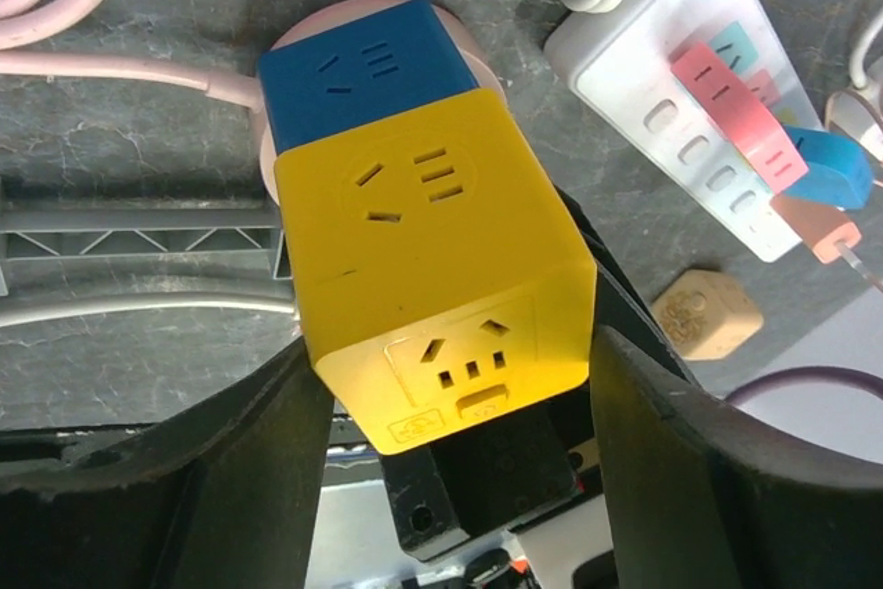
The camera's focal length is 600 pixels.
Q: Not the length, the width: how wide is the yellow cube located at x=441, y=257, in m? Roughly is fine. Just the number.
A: 0.06
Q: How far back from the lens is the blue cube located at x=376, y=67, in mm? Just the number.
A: 167
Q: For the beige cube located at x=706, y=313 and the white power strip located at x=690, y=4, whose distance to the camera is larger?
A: beige cube
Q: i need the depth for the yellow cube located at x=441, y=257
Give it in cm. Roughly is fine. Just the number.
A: 12
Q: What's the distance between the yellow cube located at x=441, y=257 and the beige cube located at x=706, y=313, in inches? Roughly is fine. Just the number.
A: 16
